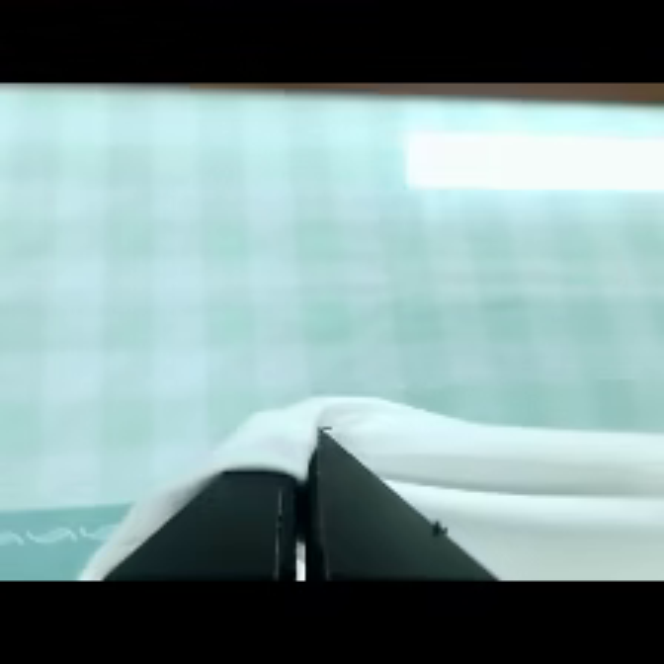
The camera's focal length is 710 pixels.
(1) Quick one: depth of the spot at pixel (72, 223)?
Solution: 57.6cm.
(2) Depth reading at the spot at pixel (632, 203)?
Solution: 65.7cm.
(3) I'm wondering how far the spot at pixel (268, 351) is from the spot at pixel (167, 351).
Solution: 7.7cm.
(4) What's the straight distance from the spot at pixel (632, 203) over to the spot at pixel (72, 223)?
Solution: 49.8cm.
